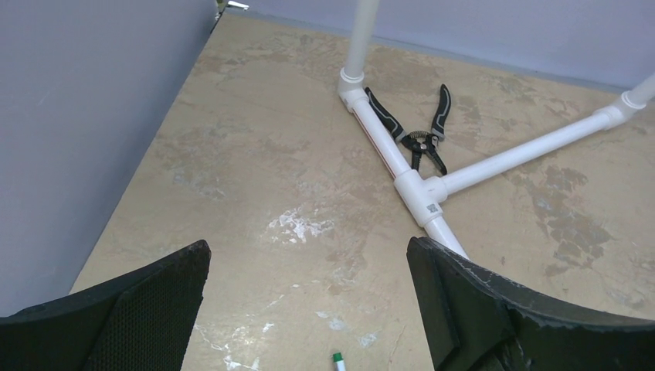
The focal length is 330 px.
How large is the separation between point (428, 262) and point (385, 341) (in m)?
0.269

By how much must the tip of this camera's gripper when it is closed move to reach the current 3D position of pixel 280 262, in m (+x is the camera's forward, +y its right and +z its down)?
(0.236, -0.052, 0.061)

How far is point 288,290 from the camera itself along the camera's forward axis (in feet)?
1.217

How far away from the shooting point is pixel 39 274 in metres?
0.335

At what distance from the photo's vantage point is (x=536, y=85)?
0.543 meters

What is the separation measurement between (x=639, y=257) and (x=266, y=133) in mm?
511

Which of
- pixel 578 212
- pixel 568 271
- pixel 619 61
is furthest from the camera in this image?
pixel 619 61

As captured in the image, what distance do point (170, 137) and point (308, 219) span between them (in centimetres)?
22.1

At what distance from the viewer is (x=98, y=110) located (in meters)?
0.372

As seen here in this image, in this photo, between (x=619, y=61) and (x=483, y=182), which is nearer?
(x=483, y=182)

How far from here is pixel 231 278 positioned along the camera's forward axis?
0.372 metres

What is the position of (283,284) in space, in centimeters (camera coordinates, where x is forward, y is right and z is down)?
(37.3, -5.5, 10.8)

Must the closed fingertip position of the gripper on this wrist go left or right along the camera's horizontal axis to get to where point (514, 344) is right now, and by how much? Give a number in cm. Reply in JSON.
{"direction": "right", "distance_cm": 4.5}

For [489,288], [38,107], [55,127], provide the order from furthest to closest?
[55,127] → [38,107] → [489,288]

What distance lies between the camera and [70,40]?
0.321 meters

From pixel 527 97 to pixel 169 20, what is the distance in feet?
1.830

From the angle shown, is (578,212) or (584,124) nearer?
(578,212)

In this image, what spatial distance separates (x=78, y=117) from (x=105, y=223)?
133 millimetres

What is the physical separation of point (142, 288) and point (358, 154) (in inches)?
15.18

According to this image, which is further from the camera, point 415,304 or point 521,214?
point 521,214

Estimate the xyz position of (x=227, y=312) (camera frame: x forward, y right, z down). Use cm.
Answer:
(35.6, -11.3, 13.4)

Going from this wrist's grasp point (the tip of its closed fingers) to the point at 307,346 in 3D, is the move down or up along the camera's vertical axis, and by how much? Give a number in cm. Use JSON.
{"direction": "down", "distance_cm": 14.2}

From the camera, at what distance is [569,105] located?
52.7cm

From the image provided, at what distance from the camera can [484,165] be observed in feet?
1.415

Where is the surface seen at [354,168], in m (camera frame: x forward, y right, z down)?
(0.447, 0.030, -0.027)

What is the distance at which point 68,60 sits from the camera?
322 millimetres

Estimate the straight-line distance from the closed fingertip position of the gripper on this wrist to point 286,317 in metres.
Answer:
0.243
